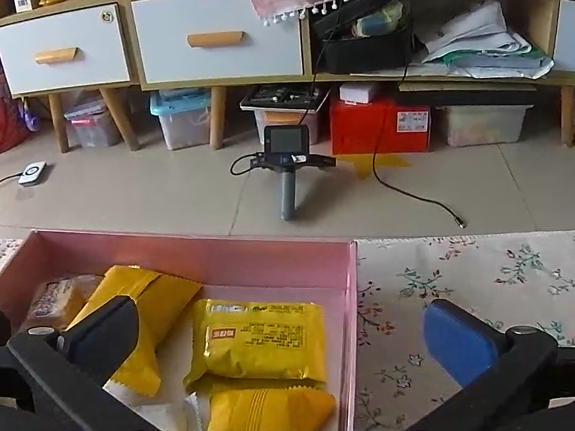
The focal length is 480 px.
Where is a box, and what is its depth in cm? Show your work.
Location: (361, 127)
Edge pixels: (331, 127), (429, 125)
Span in pixels = √((429 − 331)² + (127 − 125)²) = 98 px
Physical span ≈ 22.4 cm
Distance = focal length × physical span / span in pixels = 480 × 22.4 / 98 = 109.7 cm
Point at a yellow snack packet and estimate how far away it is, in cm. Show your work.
Location: (257, 340)
Edge pixels: (193, 344), (325, 341)
Span in pixels = √((325 − 193)² + (344 − 341)²) = 132 px
Physical span ≈ 8.0 cm
Distance = focal length × physical span / span in pixels = 480 × 8.0 / 132 = 29.1 cm
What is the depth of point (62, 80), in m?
1.054
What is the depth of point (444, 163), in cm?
104.1
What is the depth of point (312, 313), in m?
0.294
